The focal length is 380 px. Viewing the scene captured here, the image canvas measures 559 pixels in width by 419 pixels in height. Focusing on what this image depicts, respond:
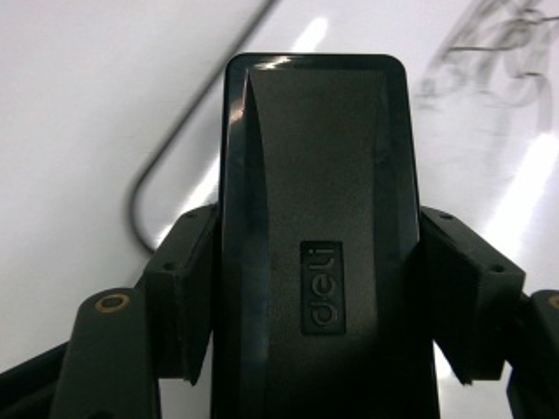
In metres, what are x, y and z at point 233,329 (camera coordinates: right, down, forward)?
(-0.009, 0.024, 0.076)

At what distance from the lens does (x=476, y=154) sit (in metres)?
0.13

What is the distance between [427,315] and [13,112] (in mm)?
154

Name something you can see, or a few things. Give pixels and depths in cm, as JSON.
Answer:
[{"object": "scribble", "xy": [505, 53], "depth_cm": 13.5}, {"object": "black eraser", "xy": [317, 157], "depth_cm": 8.4}]

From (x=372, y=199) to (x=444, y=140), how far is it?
6.2 cm

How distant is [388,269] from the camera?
78 millimetres

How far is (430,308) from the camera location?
78 mm

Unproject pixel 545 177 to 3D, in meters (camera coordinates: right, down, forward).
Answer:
(0.088, -0.011, 0.123)

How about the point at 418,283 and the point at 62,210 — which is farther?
the point at 62,210

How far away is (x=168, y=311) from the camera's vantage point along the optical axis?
2.55 inches

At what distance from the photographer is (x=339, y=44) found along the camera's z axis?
13.9cm

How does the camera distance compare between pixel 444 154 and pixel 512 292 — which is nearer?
pixel 512 292

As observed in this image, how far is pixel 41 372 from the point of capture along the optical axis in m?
0.06

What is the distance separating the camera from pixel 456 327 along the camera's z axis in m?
0.07

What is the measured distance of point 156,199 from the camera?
0.417 ft

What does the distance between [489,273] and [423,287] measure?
18 mm

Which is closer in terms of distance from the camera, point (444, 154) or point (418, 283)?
point (418, 283)

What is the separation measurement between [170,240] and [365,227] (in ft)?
0.13
